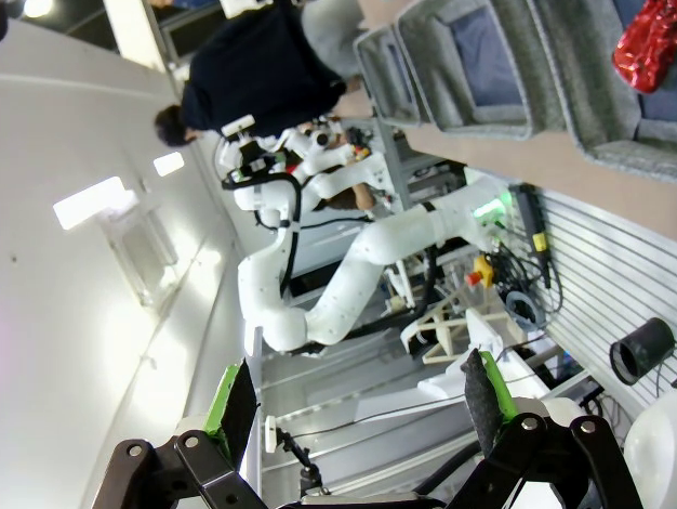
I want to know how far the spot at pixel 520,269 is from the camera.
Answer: approx. 975 mm
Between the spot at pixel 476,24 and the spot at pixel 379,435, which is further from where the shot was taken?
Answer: the spot at pixel 379,435
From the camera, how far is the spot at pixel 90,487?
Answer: approx. 1377 mm
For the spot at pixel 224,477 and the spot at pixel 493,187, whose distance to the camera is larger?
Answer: the spot at pixel 493,187
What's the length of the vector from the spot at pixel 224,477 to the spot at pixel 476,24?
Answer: approx. 630 mm
